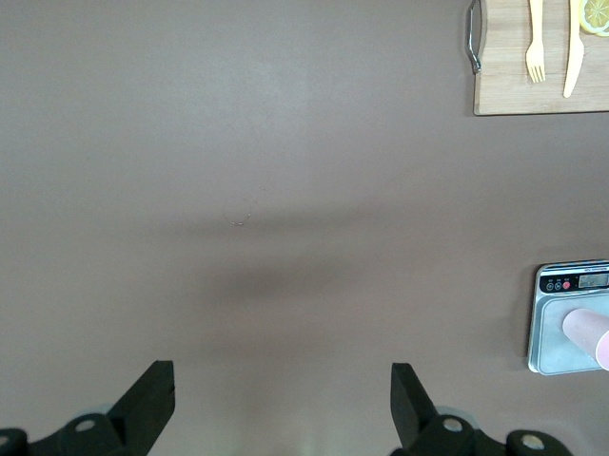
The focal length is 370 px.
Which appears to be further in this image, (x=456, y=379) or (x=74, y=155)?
(x=456, y=379)

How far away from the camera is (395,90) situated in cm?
54.0

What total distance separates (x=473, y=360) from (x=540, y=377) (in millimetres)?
143

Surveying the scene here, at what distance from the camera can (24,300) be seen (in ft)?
1.845

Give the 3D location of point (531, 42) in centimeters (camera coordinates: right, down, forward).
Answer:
(32.5, -27.6, 53.0)

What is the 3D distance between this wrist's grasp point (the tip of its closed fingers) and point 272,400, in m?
0.531

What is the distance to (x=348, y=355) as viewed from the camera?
0.632 m

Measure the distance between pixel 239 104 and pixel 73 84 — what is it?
225mm

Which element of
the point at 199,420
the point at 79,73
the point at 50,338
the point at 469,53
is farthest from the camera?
the point at 199,420

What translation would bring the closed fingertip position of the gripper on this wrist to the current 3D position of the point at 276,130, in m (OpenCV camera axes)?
(-0.035, -0.211, 0.374)

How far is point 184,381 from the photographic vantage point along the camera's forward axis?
616 mm

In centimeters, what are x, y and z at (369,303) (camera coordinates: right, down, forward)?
(10.3, 11.9, 61.3)

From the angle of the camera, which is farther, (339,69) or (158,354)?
(158,354)

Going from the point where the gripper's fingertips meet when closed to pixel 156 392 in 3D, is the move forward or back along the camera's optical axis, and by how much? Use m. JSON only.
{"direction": "back", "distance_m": 0.031}

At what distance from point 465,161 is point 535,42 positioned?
0.189m

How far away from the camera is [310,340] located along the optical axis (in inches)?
24.39

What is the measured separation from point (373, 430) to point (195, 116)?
2.030 feet

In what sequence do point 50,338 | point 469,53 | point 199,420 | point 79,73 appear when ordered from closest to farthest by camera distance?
point 79,73, point 469,53, point 50,338, point 199,420

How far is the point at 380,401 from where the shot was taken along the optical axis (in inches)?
25.93

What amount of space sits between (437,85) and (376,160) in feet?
0.461

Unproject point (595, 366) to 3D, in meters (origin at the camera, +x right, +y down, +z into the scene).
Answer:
(0.508, 0.237, 0.646)

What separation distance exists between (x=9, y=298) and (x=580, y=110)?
0.926 meters

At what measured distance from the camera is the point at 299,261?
586 millimetres

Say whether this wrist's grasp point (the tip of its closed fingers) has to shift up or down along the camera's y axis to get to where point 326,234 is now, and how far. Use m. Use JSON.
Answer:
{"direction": "up", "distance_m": 0.059}

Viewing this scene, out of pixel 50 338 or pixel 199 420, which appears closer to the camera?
pixel 50 338

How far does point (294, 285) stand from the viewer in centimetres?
59.5

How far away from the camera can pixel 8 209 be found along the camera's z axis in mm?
530
